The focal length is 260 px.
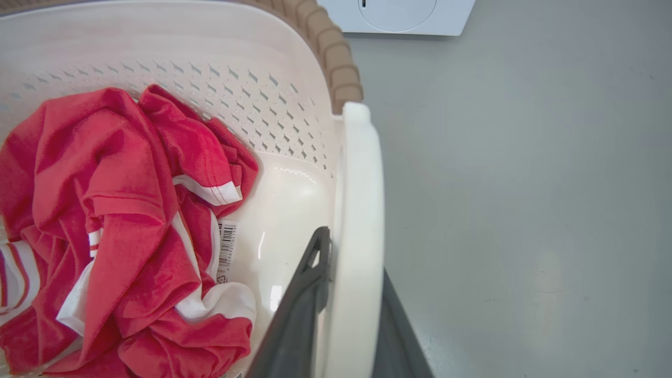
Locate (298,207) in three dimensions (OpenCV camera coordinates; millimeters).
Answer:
(-30, 15, 211)

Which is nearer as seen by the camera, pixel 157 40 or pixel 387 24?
pixel 157 40

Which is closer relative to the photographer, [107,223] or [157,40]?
[157,40]

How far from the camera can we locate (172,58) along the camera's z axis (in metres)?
0.128

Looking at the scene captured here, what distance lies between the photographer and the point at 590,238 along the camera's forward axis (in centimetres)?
17.9

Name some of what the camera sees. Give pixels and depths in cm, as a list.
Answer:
- basket [158, 42]: 11.8 cm

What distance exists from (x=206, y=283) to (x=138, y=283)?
0.038 m

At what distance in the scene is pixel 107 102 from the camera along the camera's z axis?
0.159 metres

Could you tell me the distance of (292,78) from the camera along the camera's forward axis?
11.9 cm

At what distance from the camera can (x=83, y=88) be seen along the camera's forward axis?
0.157 meters

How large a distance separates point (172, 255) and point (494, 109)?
25.6 centimetres

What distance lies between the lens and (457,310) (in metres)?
0.187

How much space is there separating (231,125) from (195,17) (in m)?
0.092

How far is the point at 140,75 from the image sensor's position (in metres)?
0.147

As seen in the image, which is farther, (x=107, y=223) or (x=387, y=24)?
(x=387, y=24)

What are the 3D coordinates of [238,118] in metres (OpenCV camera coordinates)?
(-0.067, -0.049, 0.177)

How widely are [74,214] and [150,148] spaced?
65mm

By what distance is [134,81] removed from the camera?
0.155 meters
